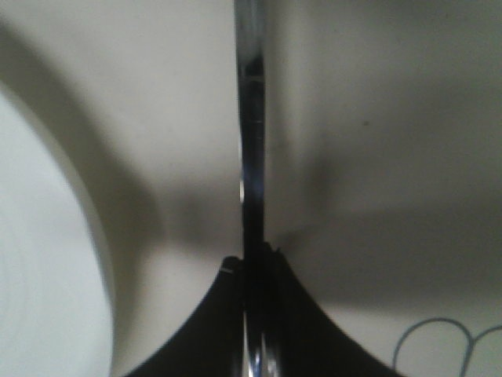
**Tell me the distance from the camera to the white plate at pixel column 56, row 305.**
5.6 inches

